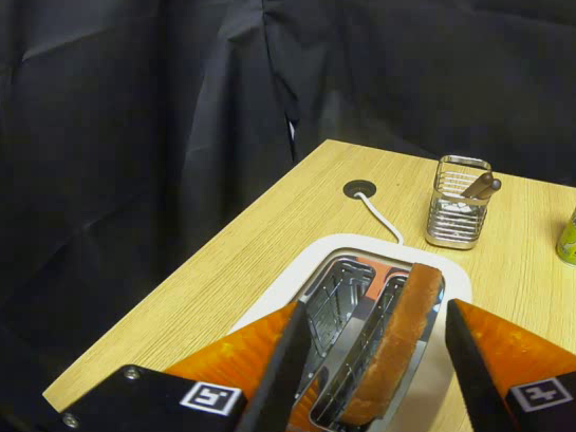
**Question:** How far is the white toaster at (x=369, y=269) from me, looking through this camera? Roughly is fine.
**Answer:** roughly 0.23 m

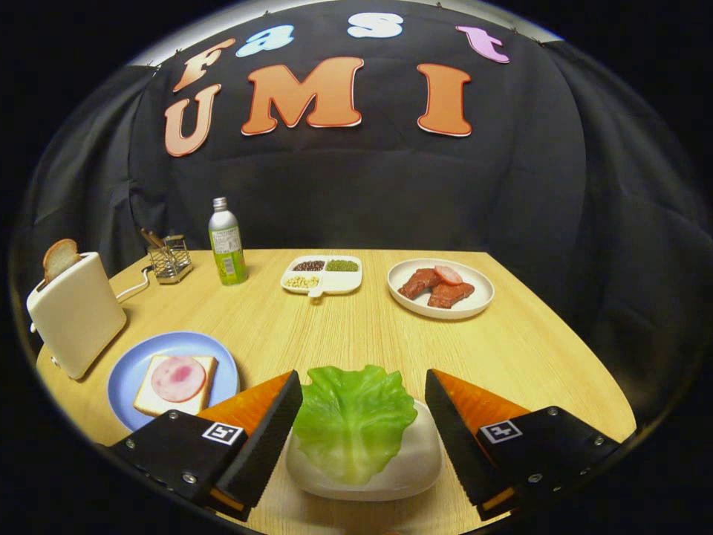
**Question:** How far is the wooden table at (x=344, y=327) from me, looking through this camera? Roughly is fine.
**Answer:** roughly 0.36 m

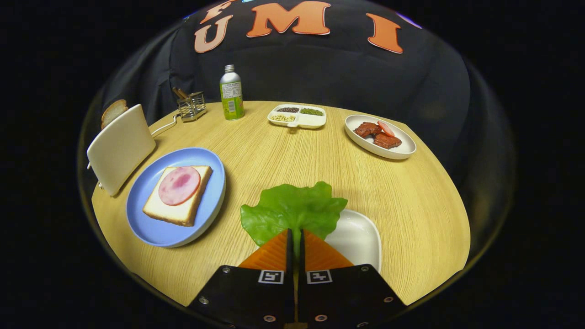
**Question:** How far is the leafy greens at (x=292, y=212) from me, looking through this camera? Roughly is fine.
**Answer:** roughly 0.15 m

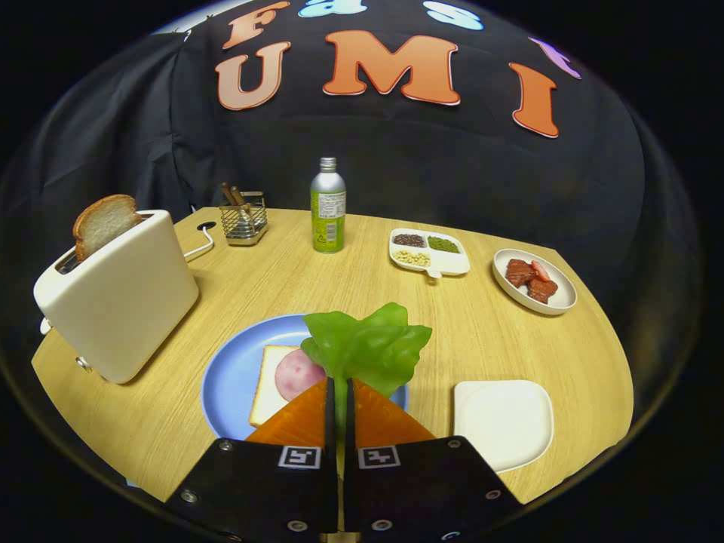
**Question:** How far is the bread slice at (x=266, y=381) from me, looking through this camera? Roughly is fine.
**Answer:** roughly 0.20 m

